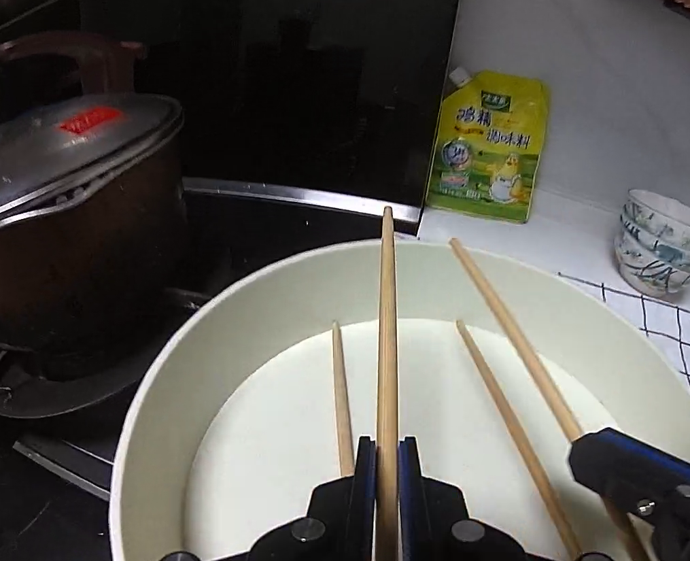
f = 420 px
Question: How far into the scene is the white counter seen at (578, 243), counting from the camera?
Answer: 45.7 centimetres.

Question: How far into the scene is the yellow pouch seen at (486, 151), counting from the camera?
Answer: 44.8 centimetres.

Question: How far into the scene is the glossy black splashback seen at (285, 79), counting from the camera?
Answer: 41.0 centimetres.

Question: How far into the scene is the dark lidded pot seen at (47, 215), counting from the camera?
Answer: 15.7 centimetres.

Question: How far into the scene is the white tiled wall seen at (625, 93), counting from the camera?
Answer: 37.5 centimetres.

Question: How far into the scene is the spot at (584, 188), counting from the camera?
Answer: 45.7 centimetres.

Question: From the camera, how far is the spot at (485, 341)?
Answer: 27.1 centimetres.

